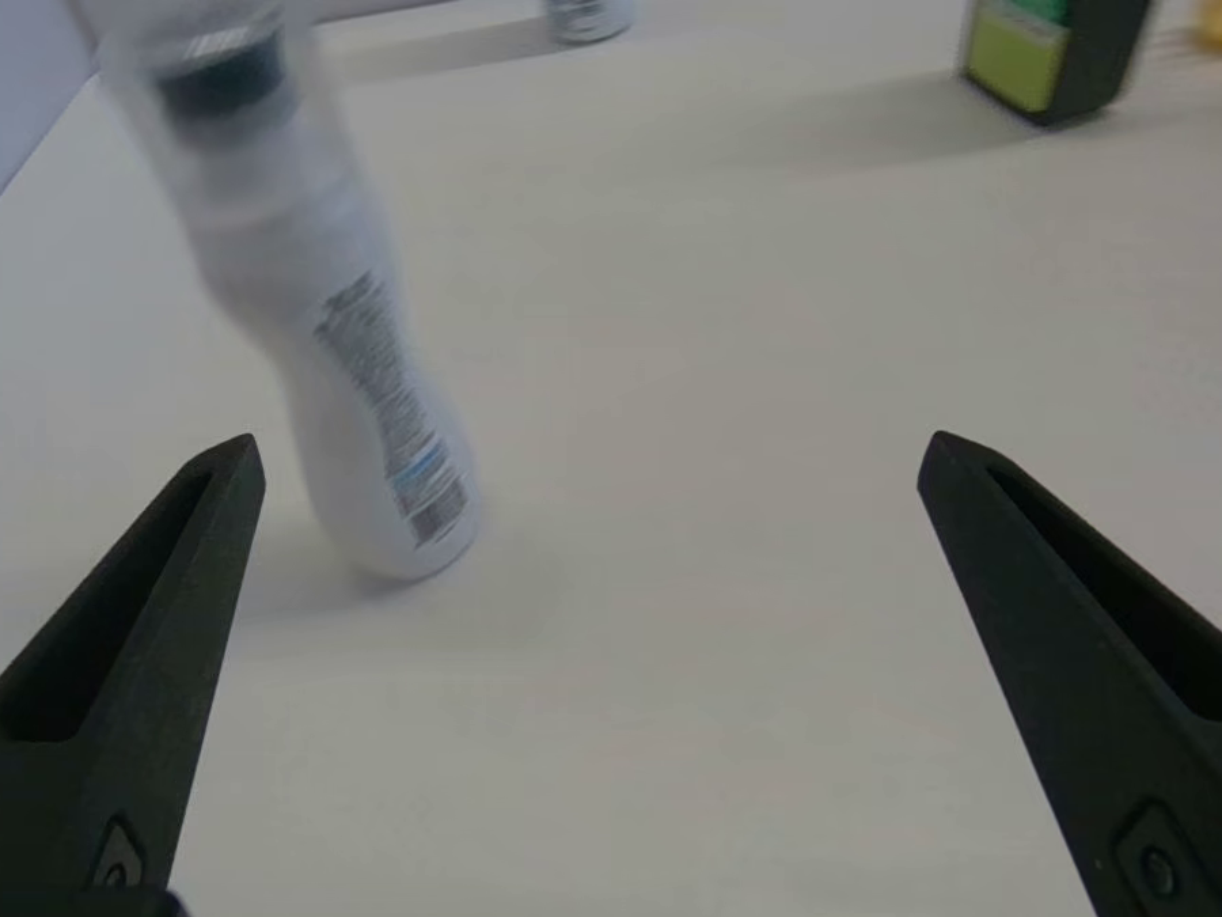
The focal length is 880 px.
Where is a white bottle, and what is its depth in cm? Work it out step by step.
Pixel: (334, 341)
Edges: (218, 302), (391, 241)
Size in the image = sqrt((391 - 218)**2 + (302 - 241)**2) = 183 px
True size ~ 4.0 cm
Depth = focal length * true size / size in the image = 880 * 4.0 / 183 = 19.2 cm
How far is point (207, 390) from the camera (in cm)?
33.8
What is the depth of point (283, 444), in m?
0.310
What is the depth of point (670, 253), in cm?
34.3
